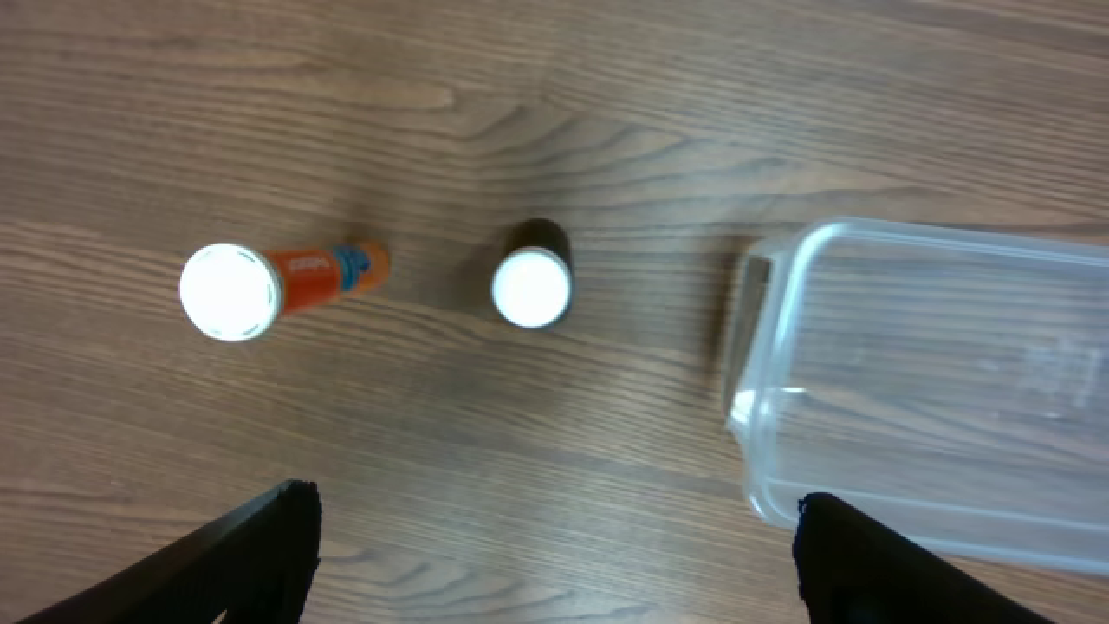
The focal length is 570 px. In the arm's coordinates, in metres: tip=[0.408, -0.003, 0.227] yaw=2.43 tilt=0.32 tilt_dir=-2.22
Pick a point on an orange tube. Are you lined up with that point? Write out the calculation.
Orange tube: pixel (260, 285)
Where the gripper would land: (563, 316)
Offset right in the image ≈ -0.104 m
Offset up in the image ≈ 0.028 m
Image right, in the arm's axes = (cos(yaw), sin(yaw)) = (cos(2.43), sin(2.43)) = (-0.757, 0.653)
Image up, in the arm's axes = (-sin(yaw), cos(yaw)) = (-0.653, -0.757)
Move = offset right · image right + offset up · image up = -0.104 · (-0.757, 0.653) + 0.028 · (-0.653, -0.757) = (0.060, -0.089) m
Goal = tip + move = (0.408, -0.003) + (0.060, -0.089) = (0.468, -0.092) m
Length of the move = √(0.060² + (-0.089)²) = 0.107 m
Lined up (within 0.02 m)? 0.107 ≥ 0.02, so no
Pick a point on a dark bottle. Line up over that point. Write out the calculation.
Dark bottle: pixel (531, 285)
Where the gripper would land: (563, 316)
Offset right in the image ≈ -0.011 m
Offset up in the image ≈ 0.027 m
Image right, in the arm's axes = (cos(yaw), sin(yaw)) = (cos(2.43), sin(2.43)) = (-0.757, 0.653)
Image up, in the arm's axes = (-sin(yaw), cos(yaw)) = (-0.653, -0.757)
Move = offset right · image right + offset up · image up = -0.011 · (-0.757, 0.653) + 0.027 · (-0.653, -0.757) = (-0.009, -0.028) m
Goal = tip + move = (0.408, -0.003) + (-0.009, -0.028) = (0.399, -0.031) m
Length of the move = √((-0.009)² + (-0.028)²) = 0.029 m
Lined up to begin with (within 0.02 m)? 0.029 ≥ 0.02, so no
